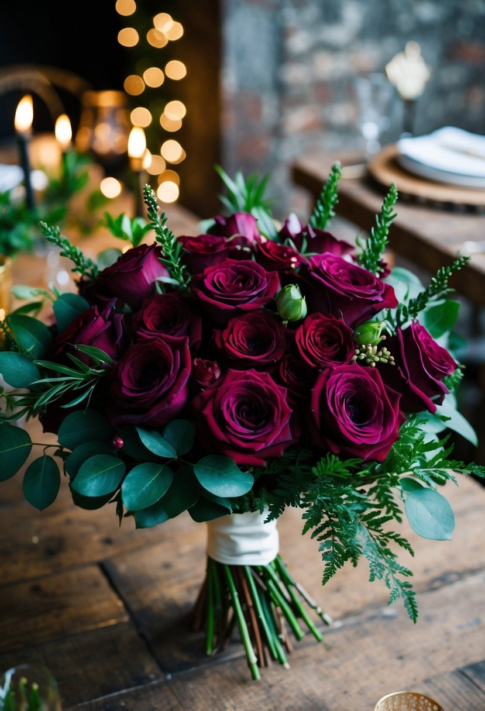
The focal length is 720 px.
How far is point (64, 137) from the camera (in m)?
1.653
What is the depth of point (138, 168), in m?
1.375
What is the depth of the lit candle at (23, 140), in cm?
144.8
